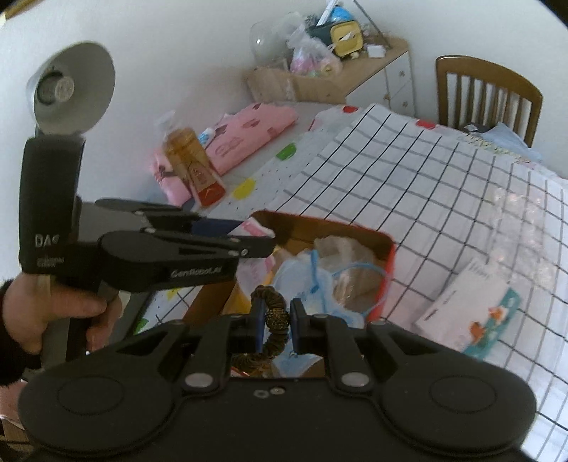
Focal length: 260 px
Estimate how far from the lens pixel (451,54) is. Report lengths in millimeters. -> 671 millimeters
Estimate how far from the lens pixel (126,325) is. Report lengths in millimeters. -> 352 millimeters
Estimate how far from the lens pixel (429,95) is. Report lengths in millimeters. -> 891 millimeters
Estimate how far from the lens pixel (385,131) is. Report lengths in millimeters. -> 454 millimeters
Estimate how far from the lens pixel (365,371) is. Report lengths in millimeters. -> 59 millimeters
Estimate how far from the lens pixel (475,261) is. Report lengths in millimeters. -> 243 millimeters
